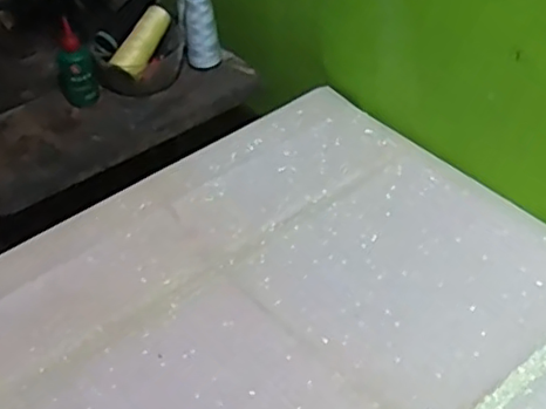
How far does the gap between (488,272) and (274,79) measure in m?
0.396

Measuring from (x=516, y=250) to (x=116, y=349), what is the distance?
39.6 cm

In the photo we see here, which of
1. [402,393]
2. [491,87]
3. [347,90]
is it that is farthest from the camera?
[347,90]

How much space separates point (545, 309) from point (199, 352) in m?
0.316

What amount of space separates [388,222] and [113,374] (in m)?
0.313

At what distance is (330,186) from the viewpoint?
79.7 cm

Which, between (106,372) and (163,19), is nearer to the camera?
(106,372)

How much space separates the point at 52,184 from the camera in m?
0.851

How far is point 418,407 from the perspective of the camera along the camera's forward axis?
60.6 cm

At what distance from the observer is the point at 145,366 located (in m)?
0.653

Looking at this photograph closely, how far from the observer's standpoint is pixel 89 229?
76.8 centimetres

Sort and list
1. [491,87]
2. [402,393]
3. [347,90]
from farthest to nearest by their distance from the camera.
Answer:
[347,90] → [491,87] → [402,393]

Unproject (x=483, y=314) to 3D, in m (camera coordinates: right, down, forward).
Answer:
(0.192, 0.100, 0.667)

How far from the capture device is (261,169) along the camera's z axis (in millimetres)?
819

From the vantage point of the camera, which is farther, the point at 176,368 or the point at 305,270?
the point at 305,270

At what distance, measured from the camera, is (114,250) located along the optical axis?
0.747 metres

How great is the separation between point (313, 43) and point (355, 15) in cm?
9.5

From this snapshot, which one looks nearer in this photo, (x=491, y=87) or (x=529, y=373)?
(x=529, y=373)

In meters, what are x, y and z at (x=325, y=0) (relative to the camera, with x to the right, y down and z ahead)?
(0.062, -0.244, 0.844)

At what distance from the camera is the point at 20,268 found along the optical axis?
727 mm

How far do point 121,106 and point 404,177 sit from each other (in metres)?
0.375

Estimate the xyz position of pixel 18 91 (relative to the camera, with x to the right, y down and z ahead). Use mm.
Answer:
(-349, -155, 980)

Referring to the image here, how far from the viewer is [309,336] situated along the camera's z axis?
665 millimetres
